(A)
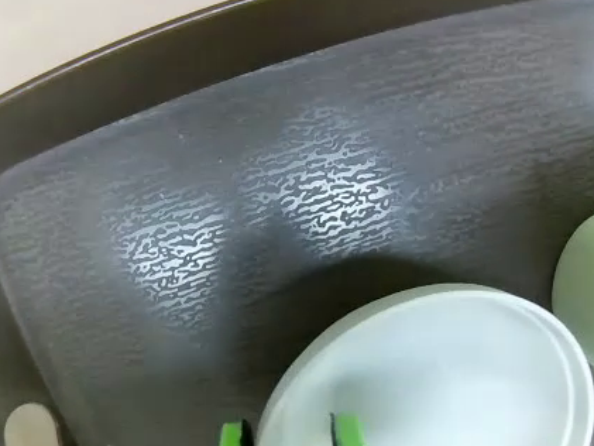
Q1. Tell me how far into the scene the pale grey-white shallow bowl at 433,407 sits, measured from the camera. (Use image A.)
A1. The camera is 157 millimeters from the pale grey-white shallow bowl at 433,407.

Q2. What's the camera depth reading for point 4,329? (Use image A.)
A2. About 153 millimeters.

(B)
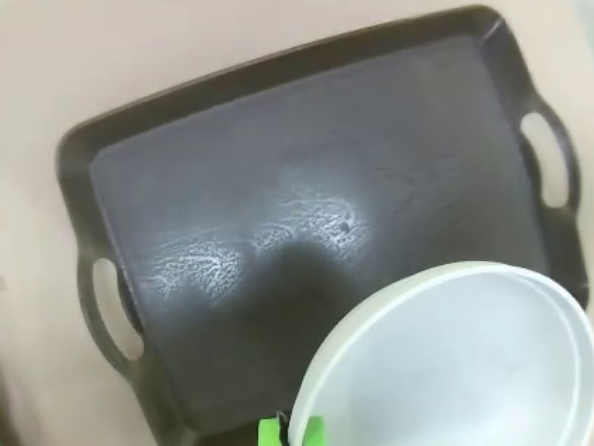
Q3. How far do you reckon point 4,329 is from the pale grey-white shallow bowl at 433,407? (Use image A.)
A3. 148 millimeters

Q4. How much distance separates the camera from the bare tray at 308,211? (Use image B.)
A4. About 399 millimeters from the camera.

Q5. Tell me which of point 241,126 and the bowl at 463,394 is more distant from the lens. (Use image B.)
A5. Point 241,126, I'd say.

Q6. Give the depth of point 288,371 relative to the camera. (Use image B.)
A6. Depth: 399 millimeters.

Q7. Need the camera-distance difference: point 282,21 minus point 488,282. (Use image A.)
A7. I'd say -35 millimeters.

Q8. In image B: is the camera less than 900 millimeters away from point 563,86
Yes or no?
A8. yes

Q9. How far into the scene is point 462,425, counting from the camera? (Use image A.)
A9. I'd say 159 millimeters.

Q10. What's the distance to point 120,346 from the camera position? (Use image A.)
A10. Depth: 165 millimeters.

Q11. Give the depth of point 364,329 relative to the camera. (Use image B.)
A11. The depth is 134 millimeters.

